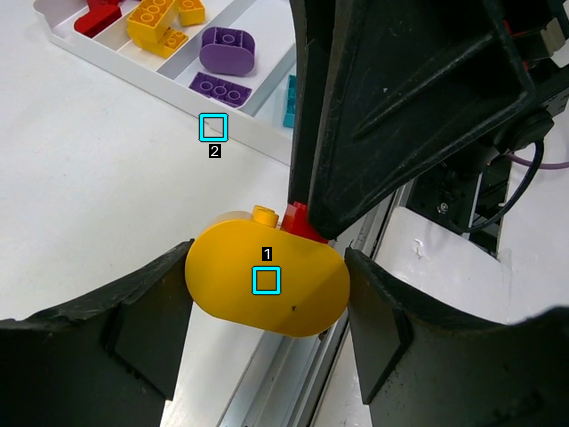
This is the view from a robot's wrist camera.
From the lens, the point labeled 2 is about 385mm away.
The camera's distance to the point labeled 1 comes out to 129mm.
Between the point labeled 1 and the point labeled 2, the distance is 292mm.
